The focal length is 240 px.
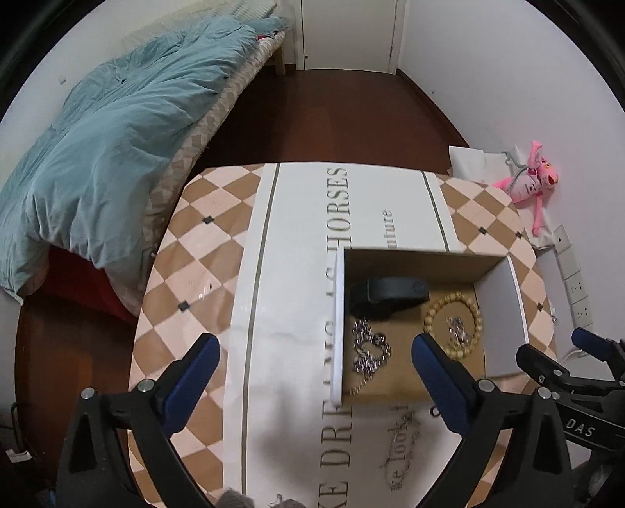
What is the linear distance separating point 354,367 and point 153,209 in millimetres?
387

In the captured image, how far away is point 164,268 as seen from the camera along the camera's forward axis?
0.261m

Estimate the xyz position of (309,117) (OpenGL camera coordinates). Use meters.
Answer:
(-0.030, 0.855, -1.186)

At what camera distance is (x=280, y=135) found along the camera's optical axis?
109.8cm

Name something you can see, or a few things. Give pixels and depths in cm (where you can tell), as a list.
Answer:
- thin chain [402,449]
- wooden bead bracelet [455,326]
- open cardboard box [499,312]: 18.9 cm
- silver chain [369,347]
- white printed sheet [305,218]: 29.0 cm
- black band [390,291]

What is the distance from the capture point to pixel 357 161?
99.2 centimetres

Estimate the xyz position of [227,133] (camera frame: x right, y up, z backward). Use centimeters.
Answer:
(-48.6, 74.7, -113.5)

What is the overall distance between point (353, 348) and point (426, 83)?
1.891 meters

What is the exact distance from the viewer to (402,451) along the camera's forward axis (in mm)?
168

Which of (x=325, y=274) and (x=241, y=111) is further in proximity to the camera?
(x=241, y=111)

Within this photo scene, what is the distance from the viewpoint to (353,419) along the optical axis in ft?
0.616

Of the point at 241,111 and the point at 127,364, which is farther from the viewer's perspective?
the point at 241,111

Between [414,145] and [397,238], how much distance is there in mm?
1085

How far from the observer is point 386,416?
0.614 feet

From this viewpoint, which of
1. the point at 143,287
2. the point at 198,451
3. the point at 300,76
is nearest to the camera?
the point at 198,451

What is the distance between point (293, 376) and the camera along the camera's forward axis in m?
0.208

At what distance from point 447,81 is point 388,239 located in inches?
58.53

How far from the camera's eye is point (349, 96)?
4.377ft
